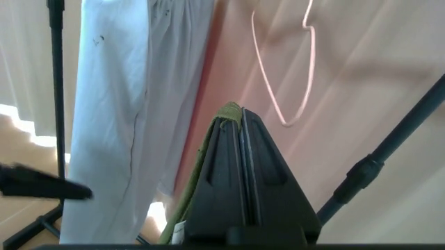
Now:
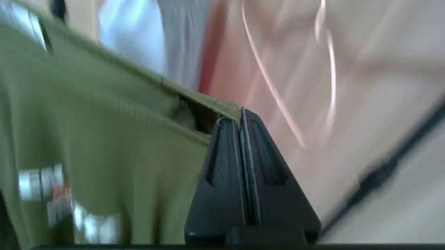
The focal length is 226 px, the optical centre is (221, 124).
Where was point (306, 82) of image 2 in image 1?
[299, 83]
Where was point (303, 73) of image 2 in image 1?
[296, 74]
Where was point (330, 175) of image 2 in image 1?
[319, 175]
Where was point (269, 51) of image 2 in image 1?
[264, 51]
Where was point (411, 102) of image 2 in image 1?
[395, 105]
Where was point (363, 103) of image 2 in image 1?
[352, 105]
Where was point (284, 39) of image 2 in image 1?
[279, 41]
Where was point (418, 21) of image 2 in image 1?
[402, 30]
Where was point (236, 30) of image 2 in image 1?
[233, 31]
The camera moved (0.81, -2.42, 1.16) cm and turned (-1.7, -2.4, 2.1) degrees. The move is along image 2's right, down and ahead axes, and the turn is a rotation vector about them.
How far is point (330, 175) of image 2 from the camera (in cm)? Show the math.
In image 1: (319, 175)
Lens distortion: small
With the camera's turn undone = (319, 175) rotated by (1.7, 2.4, -2.1) degrees = (332, 165)
Parallax in y = 165 - 175 = -10 px
Pixels from centre = 165 - 124 = 41 px
Depth = (focal length * move down - pixels from centre * move ahead) / parallax = (226 * (-2.42) - 41 * 1.16) / (-10) = (-546.92 - 47.56) / (-10) = -594.48 / (-10) = 59.4 cm
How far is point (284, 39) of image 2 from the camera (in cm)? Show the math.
In image 1: (279, 41)
Lens distortion: small
With the camera's turn undone = (279, 41) rotated by (1.7, 2.4, -2.1) degrees = (287, 30)
Parallax in y = 30 - 39 = -9 px, too small to triangulate
Estimated depth ≈ 47.4 cm
